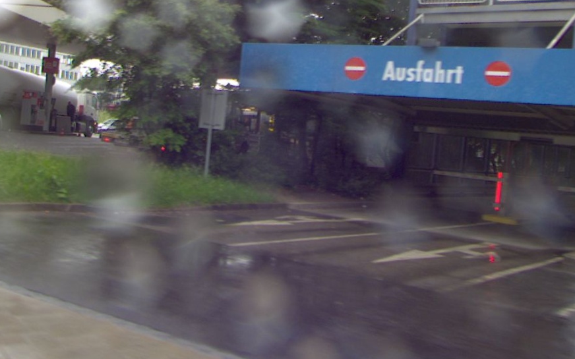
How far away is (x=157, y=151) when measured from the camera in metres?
14.8

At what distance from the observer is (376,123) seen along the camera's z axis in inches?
1009

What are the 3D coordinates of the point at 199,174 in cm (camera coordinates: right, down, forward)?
(-190, -11, 1377)

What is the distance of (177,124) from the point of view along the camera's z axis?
1451 centimetres

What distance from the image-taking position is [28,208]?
9350mm

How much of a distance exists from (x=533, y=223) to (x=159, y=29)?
37.5ft

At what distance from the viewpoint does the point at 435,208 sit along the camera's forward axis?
20.2 m

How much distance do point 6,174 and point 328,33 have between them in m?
10.4

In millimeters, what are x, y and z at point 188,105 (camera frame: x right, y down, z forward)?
(-2352, -1694, 15088)

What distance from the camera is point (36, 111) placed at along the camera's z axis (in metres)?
31.5

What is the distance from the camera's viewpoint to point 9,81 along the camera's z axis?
3149cm

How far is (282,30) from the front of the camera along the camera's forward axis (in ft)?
55.7

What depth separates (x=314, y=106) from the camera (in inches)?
715

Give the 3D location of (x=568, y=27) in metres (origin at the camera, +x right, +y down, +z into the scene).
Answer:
(7.26, -3.84, 17.77)

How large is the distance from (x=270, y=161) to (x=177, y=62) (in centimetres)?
510

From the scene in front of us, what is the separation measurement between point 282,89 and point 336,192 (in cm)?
458

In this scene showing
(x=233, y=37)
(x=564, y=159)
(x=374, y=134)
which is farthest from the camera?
(x=564, y=159)

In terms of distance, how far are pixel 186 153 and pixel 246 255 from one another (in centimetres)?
752

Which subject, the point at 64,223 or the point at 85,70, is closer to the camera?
the point at 64,223

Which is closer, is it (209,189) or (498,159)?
(209,189)

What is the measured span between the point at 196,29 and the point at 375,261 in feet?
22.6

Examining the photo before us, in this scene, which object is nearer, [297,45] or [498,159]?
[297,45]

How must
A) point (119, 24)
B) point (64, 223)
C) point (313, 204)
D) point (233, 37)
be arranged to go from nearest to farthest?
point (64, 223) < point (119, 24) < point (313, 204) < point (233, 37)
